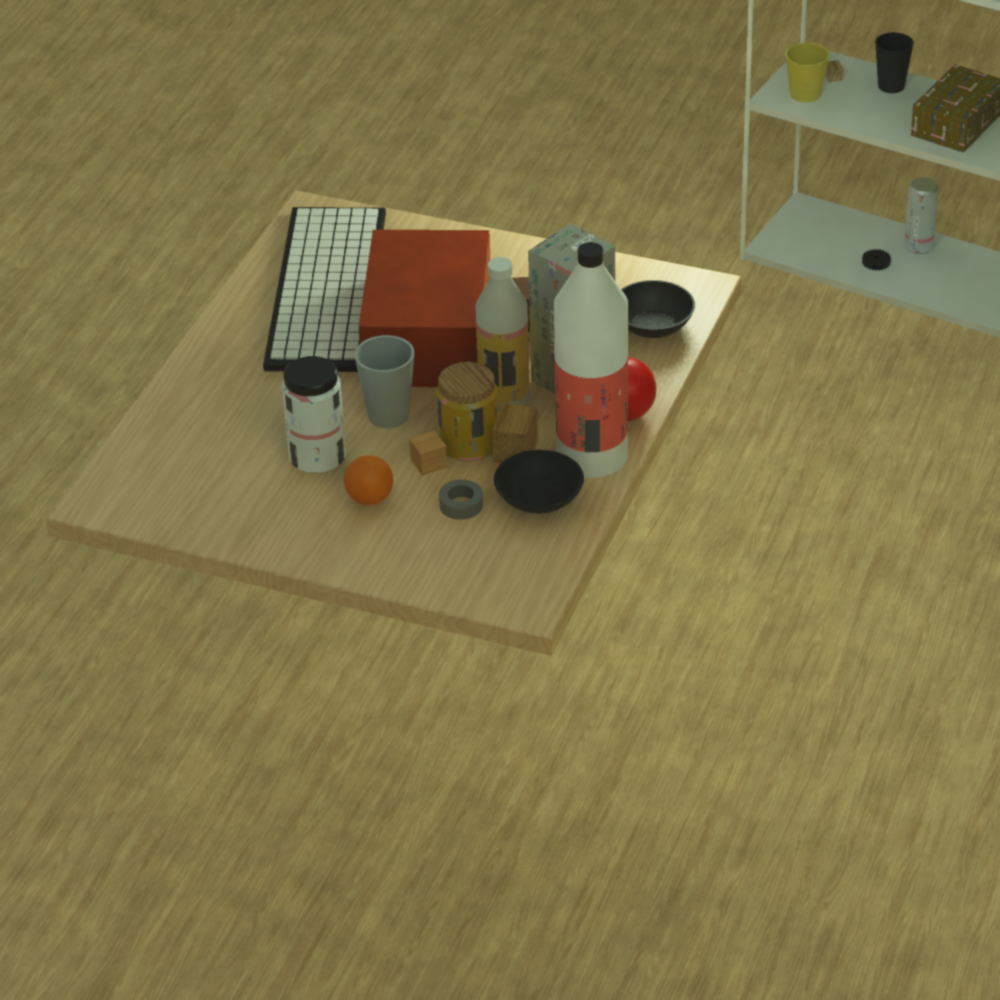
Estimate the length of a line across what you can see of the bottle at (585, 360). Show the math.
Actual size ≈ 8.6 cm
Endpoints: (555, 360), (627, 360)
Size in the image = 627 − 555 = 72 px
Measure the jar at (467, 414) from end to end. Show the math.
Actual size ≈ 12.1 cm
Endpoints: (467, 362), (467, 460)
Size in the image = 460 − 362 = 98 px
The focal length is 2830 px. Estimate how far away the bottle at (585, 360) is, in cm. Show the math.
Depth = focal length × actual size / size in the image = 2830 × 8.6 / 72 = 338.0 cm
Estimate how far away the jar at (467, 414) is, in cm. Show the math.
Depth = focal length × actual size / size in the image = 2830 × 12.1 / 98 = 349.4 cm
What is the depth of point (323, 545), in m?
3.390
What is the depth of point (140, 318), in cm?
499.7
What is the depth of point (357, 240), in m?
3.844
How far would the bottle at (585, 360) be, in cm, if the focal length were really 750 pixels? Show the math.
Depth = focal length × actual size / size in the image = 750 × 8.6 / 72 = 89.6 cm
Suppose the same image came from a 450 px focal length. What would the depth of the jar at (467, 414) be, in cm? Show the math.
Depth = focal length × actual size / size in the image = 450 × 12.1 / 98 = 55.6 cm
